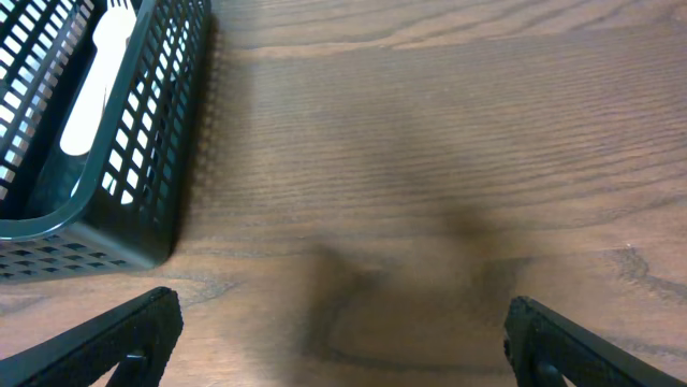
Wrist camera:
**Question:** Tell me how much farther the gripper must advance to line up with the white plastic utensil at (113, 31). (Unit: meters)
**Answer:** 0.262 meters.

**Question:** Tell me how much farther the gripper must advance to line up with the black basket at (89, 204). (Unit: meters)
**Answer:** 0.050 meters.

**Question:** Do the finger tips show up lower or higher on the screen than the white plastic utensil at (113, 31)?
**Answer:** Lower.

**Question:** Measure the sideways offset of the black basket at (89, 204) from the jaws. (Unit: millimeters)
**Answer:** Left: 100 millimeters.

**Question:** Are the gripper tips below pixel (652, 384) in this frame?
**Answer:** No.

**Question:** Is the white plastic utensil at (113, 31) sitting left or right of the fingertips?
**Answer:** Left.

